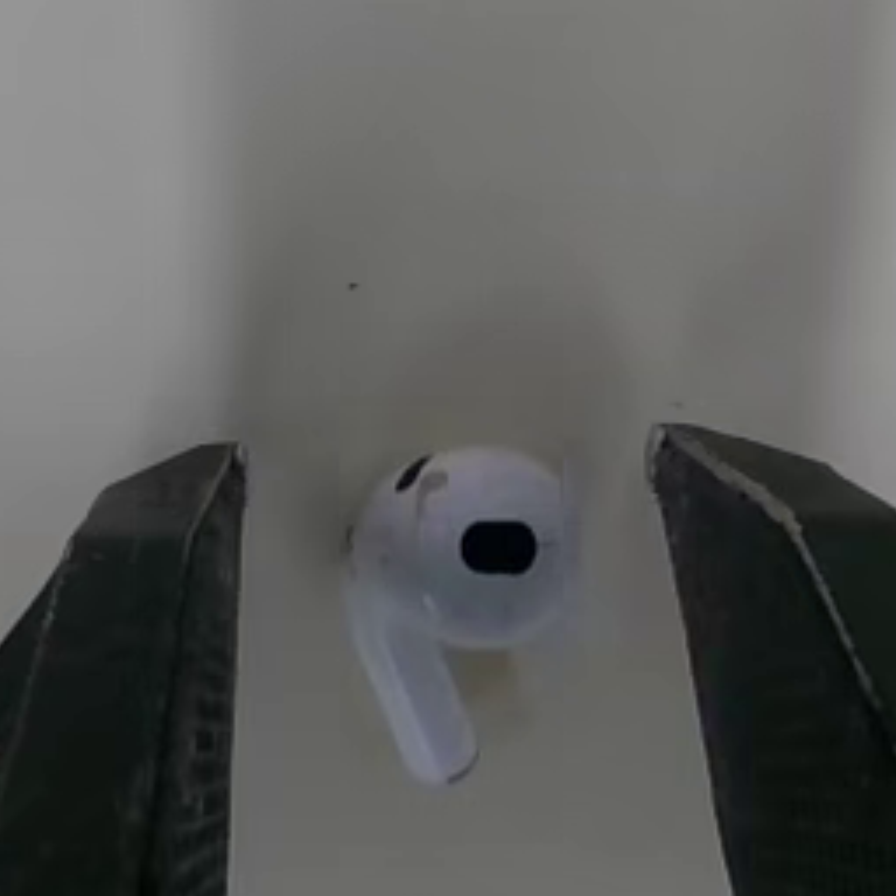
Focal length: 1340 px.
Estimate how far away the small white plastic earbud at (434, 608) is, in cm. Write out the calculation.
Real size ≈ 2.3 cm
Edge pixels: (379, 702), (526, 456)
Size in pixels = sqrt((526 - 379)^2 + (702 - 456)^2) = 287 px
Distance from the camera = focal length * real size / size in pixels = 1340 * 2.3 / 287 = 10.7 cm
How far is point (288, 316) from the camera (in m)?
0.105
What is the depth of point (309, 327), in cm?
10.5
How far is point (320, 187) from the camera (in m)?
0.102
